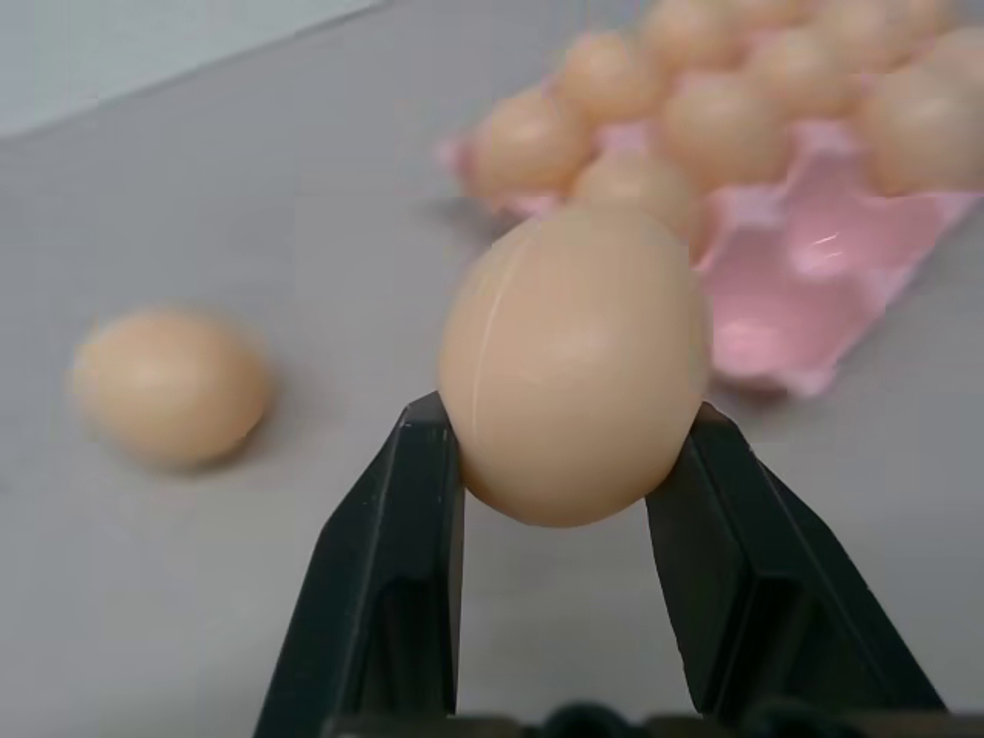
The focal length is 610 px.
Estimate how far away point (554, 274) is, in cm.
7.8
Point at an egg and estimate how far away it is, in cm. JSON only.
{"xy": [575, 349], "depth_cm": 7.4}
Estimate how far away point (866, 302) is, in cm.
16.0
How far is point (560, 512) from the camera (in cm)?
7.9
